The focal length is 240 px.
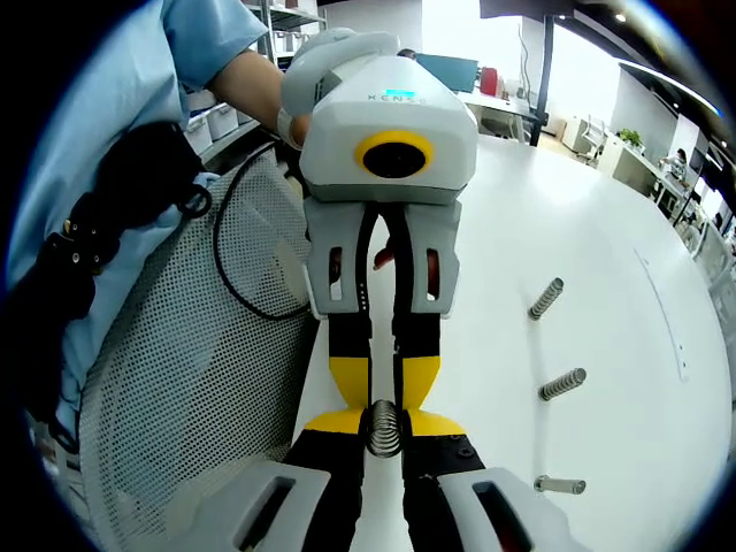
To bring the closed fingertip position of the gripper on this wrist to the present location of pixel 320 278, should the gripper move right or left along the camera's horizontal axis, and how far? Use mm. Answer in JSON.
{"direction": "left", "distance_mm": 33}

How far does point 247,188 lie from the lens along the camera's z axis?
0.654ft

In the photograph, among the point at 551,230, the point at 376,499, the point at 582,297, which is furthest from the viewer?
the point at 551,230

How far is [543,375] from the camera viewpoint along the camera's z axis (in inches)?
7.51

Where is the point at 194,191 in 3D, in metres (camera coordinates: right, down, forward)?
(-0.157, -0.087, 0.152)

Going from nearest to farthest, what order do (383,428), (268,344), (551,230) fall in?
(383,428) < (268,344) < (551,230)

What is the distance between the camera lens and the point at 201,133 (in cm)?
87.3

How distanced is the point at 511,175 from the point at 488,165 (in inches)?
2.25

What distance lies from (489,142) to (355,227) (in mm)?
665

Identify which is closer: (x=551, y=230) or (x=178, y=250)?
(x=178, y=250)

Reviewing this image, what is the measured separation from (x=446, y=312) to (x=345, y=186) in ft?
0.26

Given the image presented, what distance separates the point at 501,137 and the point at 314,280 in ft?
9.50

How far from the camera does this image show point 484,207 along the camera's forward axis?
13.53 inches

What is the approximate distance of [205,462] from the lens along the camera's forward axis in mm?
127

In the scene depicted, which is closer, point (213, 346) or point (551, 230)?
point (213, 346)

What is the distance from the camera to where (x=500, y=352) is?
210 mm

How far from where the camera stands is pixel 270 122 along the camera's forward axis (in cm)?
15.3

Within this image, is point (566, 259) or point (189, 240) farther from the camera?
point (566, 259)

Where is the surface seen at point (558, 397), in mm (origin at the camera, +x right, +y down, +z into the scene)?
(177, 103, 175)

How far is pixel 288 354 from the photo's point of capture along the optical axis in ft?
0.76

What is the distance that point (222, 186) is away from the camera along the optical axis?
0.18 metres

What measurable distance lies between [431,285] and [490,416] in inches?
5.55

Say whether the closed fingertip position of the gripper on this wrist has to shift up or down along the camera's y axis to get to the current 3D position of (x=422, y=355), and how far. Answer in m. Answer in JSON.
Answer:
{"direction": "up", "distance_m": 0.029}

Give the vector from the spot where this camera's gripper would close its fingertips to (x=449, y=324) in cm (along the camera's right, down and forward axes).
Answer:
(6.5, -3.0, 10.6)

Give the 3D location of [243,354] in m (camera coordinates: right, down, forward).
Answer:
(-0.121, 0.056, 0.190)

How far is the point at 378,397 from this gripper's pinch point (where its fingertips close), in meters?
0.07

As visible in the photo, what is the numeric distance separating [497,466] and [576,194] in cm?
57.3
